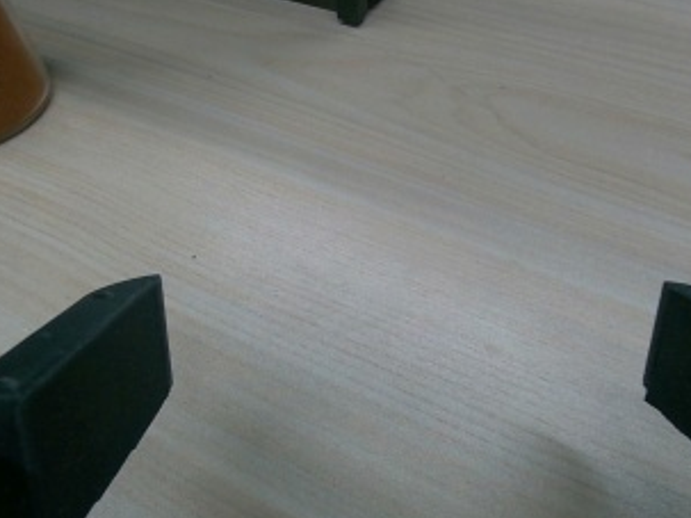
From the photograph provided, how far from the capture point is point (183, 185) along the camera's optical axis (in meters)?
0.205

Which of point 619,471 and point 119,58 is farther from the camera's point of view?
point 119,58

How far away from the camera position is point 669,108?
0.235 meters

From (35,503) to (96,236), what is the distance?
0.149 m

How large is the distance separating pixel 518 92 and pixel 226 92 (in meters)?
0.143

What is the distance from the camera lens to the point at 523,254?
0.183 meters

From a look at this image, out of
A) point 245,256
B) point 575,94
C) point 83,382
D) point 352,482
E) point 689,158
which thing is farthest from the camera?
point 575,94

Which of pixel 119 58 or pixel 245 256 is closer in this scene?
pixel 245 256

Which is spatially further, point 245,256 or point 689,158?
point 689,158

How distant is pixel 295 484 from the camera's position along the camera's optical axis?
13.6 cm

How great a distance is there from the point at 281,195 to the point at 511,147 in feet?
0.341

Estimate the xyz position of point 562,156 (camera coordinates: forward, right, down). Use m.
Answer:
(0.215, 0.095, -0.045)

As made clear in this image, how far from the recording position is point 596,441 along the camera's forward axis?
0.464 ft

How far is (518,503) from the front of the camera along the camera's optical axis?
5.19 inches

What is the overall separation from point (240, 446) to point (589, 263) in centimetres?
13.6

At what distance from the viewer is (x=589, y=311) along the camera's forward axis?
0.551 ft

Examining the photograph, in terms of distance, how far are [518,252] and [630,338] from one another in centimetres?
4.7

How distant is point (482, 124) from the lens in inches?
8.99

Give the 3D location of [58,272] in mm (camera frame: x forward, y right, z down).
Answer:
(179, -102, 5)

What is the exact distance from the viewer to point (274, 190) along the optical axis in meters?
0.203

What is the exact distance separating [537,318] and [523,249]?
0.029 meters

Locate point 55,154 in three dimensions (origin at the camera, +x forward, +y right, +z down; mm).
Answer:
(216, -125, -45)

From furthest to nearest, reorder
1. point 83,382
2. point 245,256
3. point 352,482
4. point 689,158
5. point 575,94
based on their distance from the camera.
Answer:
point 575,94 > point 689,158 > point 245,256 > point 352,482 > point 83,382
